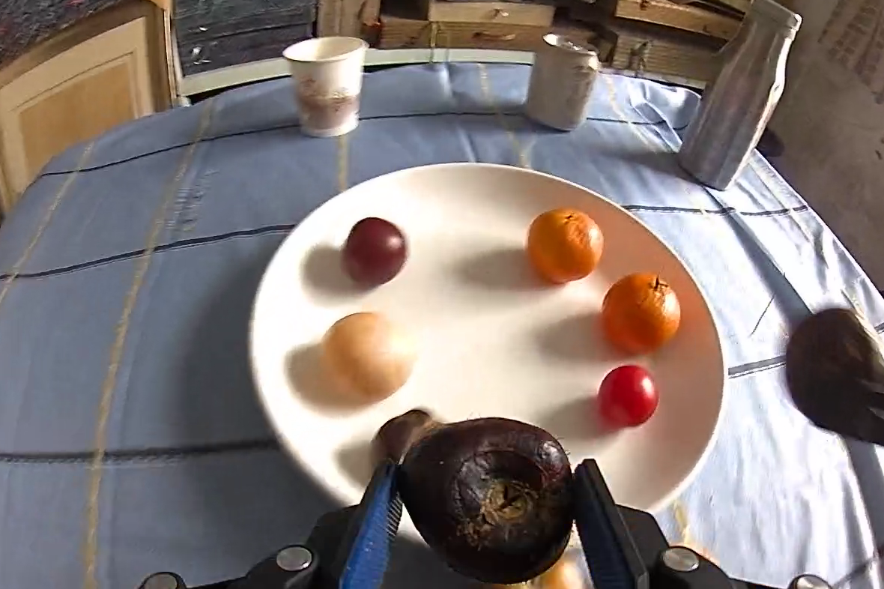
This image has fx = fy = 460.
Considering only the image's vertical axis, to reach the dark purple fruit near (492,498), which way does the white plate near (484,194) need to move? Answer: down
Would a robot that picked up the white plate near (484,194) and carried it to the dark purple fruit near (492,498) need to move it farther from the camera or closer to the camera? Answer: closer
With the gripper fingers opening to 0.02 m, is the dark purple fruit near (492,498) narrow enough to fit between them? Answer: no
